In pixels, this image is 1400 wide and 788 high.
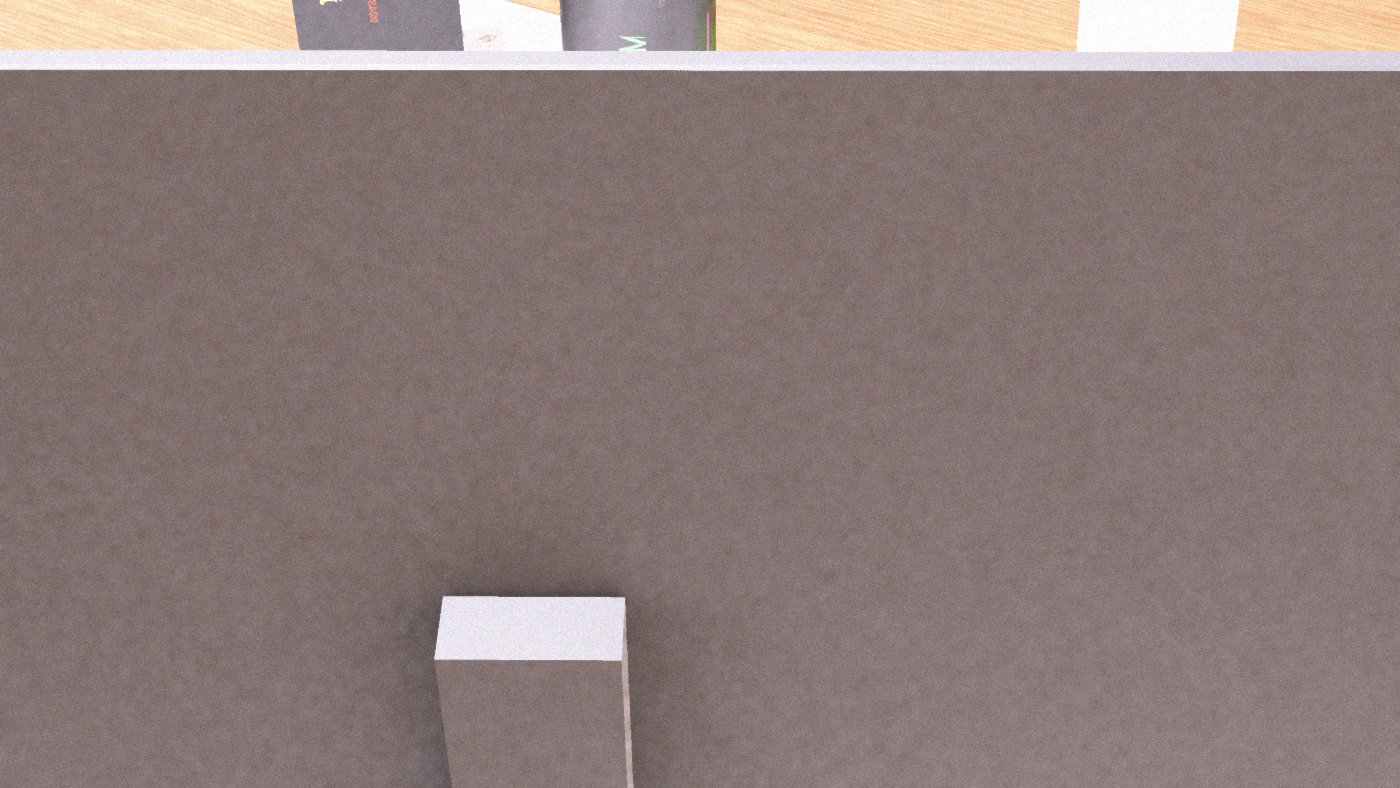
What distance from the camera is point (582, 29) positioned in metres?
1.153

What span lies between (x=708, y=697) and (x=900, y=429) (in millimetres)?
128

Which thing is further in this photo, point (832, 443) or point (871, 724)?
point (871, 724)

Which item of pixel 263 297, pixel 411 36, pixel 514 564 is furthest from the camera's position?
pixel 411 36

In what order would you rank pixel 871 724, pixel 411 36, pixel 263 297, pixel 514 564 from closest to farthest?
1. pixel 263 297
2. pixel 514 564
3. pixel 871 724
4. pixel 411 36

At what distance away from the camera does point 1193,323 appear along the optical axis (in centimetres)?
56.1

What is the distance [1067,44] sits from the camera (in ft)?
9.314

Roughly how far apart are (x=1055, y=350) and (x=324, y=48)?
2.509 ft

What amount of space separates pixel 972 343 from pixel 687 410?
81 millimetres

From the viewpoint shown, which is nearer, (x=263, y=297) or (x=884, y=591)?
(x=263, y=297)

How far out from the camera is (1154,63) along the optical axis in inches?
20.04

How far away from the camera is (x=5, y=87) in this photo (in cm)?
51.6

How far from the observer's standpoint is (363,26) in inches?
48.46

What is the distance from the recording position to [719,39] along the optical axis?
2.854 m

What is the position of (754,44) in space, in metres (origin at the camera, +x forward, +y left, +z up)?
(2.844, -0.074, 0.474)

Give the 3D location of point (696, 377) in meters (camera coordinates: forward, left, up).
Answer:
(0.576, 0.001, 0.005)

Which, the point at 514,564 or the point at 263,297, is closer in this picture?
the point at 263,297

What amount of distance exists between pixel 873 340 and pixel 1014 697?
157 mm

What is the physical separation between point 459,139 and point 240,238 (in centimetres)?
6.7

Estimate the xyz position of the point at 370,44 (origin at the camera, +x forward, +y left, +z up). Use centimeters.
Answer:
(124.0, 19.5, 20.7)

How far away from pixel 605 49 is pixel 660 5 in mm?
42

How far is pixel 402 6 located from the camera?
1226mm

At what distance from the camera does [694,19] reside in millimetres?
1151
